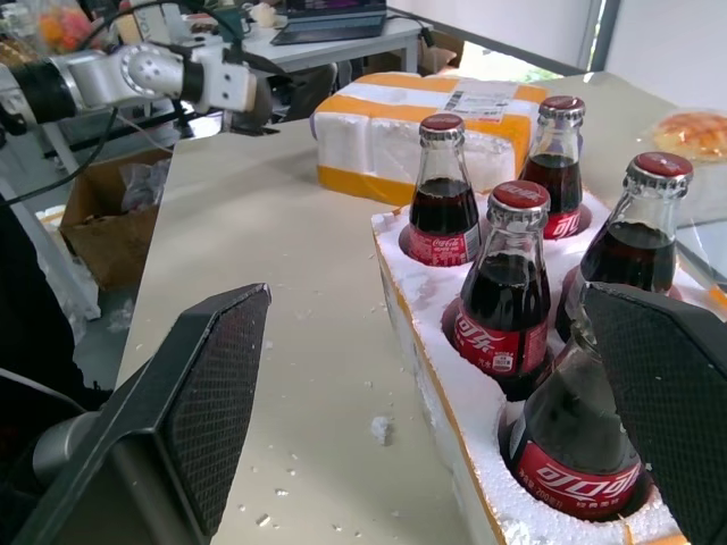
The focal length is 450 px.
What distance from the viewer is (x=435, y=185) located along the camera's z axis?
0.292 meters

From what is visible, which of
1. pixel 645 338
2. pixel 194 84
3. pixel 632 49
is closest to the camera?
pixel 645 338

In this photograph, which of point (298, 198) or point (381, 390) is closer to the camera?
point (381, 390)

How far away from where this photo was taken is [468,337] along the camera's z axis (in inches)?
9.78

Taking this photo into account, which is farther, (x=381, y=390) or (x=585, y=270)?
(x=381, y=390)

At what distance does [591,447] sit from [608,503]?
3.2 cm

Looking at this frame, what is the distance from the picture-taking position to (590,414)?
0.537ft

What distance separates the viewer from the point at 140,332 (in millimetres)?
426

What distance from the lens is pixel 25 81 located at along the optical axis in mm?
421

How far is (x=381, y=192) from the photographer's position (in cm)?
54.0

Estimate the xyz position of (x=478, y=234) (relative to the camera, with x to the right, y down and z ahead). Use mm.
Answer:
(84, -25, 315)

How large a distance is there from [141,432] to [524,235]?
18.9cm

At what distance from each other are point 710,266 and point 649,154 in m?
0.219

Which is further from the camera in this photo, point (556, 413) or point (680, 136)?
point (680, 136)

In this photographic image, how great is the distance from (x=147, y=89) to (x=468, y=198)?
36.3cm

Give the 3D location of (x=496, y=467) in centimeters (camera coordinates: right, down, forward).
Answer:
(6.0, 8.5, 19.2)

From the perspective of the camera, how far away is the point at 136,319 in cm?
44.0

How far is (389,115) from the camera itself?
0.507m

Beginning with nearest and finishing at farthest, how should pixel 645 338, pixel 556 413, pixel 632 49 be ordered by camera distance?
pixel 645 338 → pixel 556 413 → pixel 632 49

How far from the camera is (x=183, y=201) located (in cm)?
60.8

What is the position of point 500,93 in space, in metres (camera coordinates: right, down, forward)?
(0.169, -0.210, 0.533)

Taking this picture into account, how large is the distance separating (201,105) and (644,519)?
0.516 metres

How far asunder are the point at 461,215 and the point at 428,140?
0.182 ft
